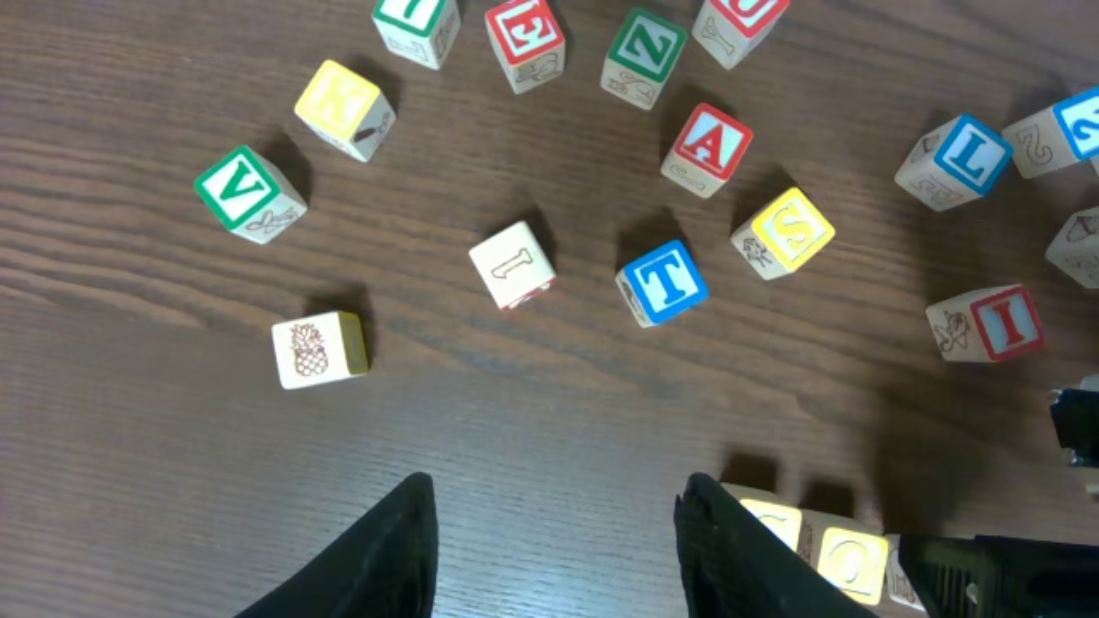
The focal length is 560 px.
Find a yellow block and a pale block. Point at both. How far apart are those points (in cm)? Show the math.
Yellow block: at (337, 100), depth ≈ 25.6 cm
Pale block: at (318, 340), depth ≈ 24.7 cm
Offset across the image ≈ 11.0 cm
Depth offset = 25.6 − 24.7 = 0.9 cm
Distance = √(offset across the image² + depth offset²) = √(11.0² + 0.9²) = 11.0 cm
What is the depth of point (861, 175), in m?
0.291
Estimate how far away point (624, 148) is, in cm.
28.9
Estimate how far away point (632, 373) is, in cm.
28.0
